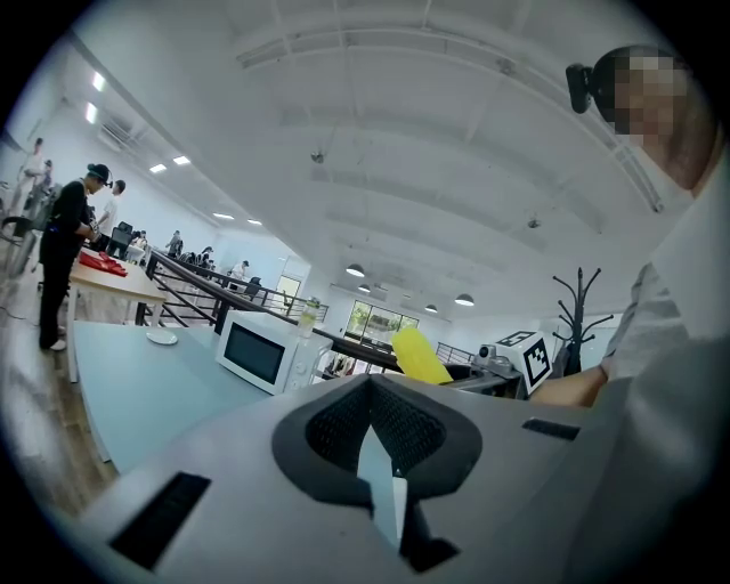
**Question:** How far away from the viewer does pixel (345, 176) sit, in meters?
**Answer:** approximately 2.87 m

**Question:** Pixel (306, 342) further away than pixel (326, 341)? (yes/no)
**Answer:** no

**Question:** What's the camera's distance to pixel (394, 157), in meters?
**Answer:** approximately 2.26 m

